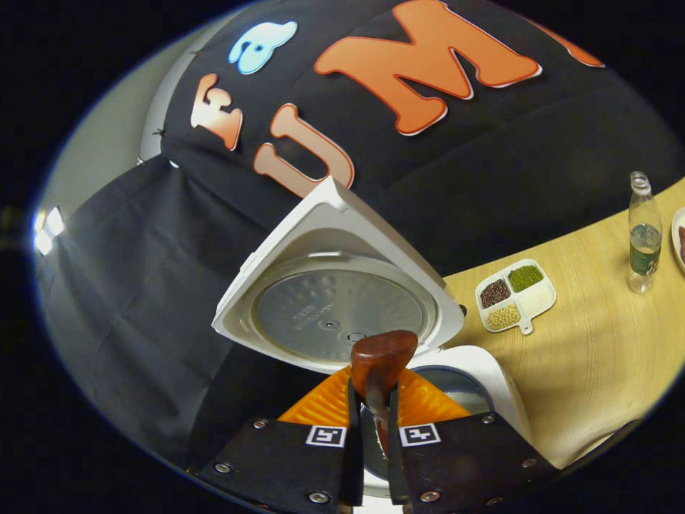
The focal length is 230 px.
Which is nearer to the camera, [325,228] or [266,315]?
[325,228]

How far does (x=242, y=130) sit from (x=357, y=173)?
1.275 ft

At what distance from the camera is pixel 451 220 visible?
0.524 metres

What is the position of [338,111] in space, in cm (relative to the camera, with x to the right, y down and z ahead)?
(-2.0, -36.0, 40.9)

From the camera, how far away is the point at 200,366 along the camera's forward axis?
2.078 ft

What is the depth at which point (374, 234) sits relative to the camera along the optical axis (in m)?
0.148

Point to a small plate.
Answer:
(680, 228)

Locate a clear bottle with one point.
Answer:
(641, 235)

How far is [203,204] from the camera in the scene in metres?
0.714

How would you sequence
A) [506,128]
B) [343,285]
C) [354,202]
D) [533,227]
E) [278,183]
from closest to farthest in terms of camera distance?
[354,202], [343,285], [506,128], [533,227], [278,183]

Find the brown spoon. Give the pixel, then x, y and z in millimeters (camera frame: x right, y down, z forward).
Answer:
(382, 360), at (16, 50, 88)

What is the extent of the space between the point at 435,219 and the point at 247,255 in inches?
24.18

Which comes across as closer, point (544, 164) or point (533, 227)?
point (544, 164)

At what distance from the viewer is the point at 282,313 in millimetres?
230

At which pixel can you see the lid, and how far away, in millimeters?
(338,300), 212 millimeters

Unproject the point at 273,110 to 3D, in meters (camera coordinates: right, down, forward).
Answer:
(-0.190, -0.422, 0.453)

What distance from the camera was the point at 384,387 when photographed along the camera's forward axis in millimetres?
95

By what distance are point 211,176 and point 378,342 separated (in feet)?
3.019

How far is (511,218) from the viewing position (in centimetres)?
43.2

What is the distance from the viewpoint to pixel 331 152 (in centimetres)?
50.5

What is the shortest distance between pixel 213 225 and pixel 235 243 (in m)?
0.105
